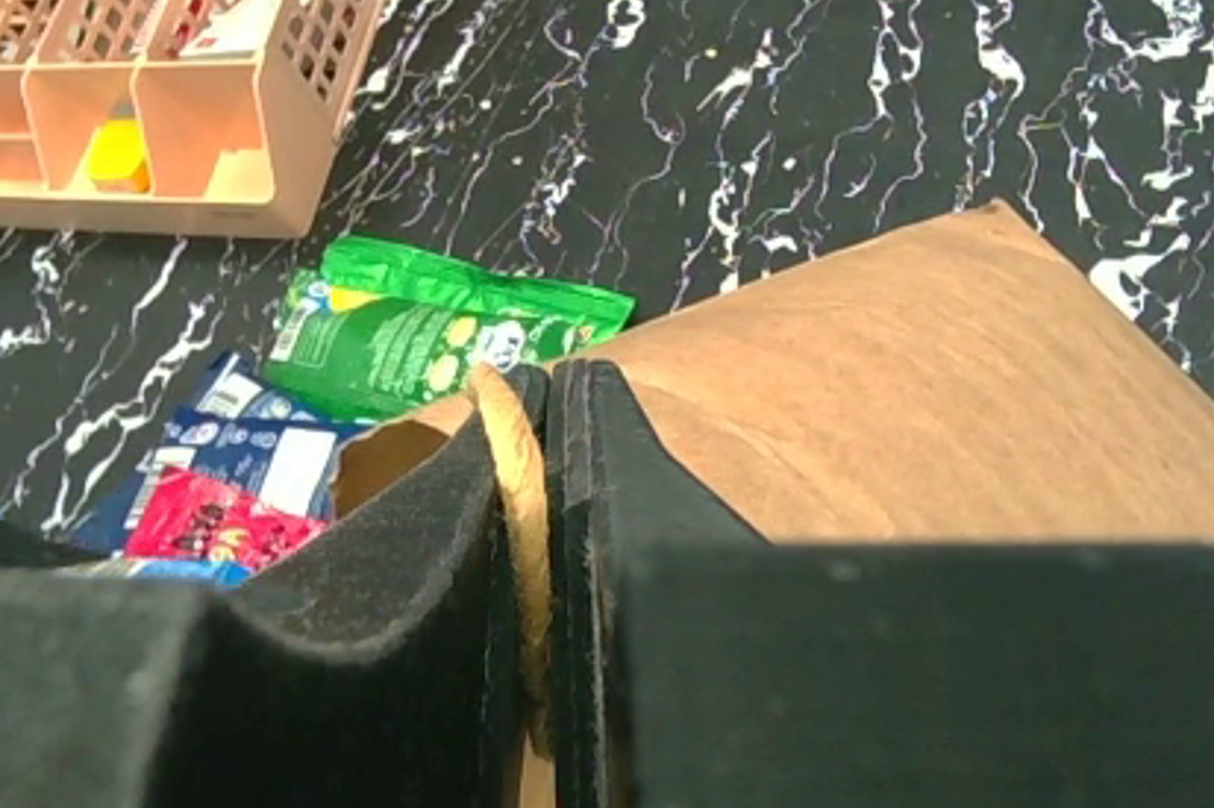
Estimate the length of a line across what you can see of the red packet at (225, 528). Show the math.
Real span ≈ 3.2 cm
Endpoints: (221, 558), (231, 485)
Apparent span = √((231 - 221)² + (558 - 485)²) = 74 px
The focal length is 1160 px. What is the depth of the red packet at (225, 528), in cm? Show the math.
Depth = focal length · real span / apparent span = 1160 · 3.2 / 74 = 50.2 cm
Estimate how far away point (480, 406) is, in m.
0.126
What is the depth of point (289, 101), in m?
0.649
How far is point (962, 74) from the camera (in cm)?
60.5
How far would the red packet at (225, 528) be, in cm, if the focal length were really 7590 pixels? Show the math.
Depth = focal length · real span / apparent span = 7590 · 3.2 / 74 = 328.2 cm
